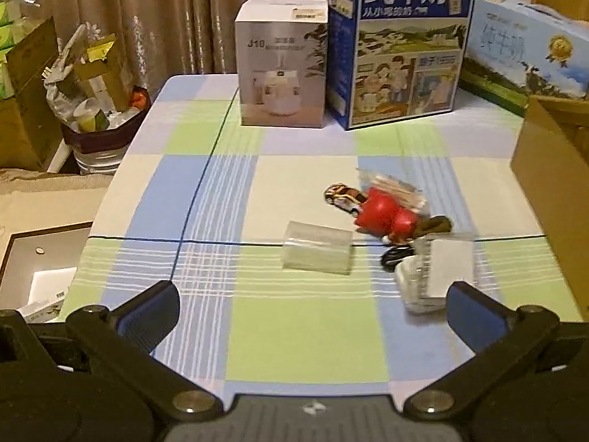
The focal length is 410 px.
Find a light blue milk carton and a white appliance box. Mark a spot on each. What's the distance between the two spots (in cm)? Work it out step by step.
Light blue milk carton: at (536, 47), depth ~ 63.1 cm
White appliance box: at (282, 69), depth ~ 59.2 cm
Gap across the image ~ 45.9 cm
Depth gap = 63.1 - 59.2 = 3.9 cm
Distance = sqrt(gap across the image**2 + depth gap**2) = sqrt(45.9**2 + 3.9**2) = 46.1 cm
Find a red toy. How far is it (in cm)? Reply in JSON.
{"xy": [386, 214], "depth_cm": 46.4}
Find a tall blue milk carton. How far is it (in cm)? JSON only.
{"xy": [401, 36], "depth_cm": 58.1}
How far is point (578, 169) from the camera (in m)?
0.399
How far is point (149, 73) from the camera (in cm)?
162.6
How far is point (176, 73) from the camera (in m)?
1.644
